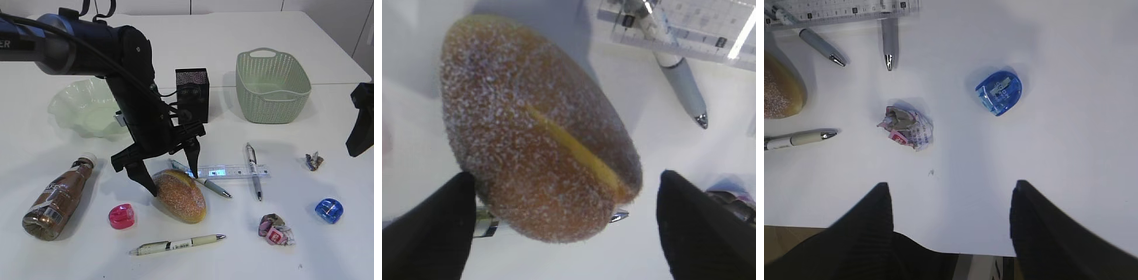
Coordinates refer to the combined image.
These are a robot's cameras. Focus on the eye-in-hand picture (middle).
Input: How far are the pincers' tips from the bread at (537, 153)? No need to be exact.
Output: 27 mm
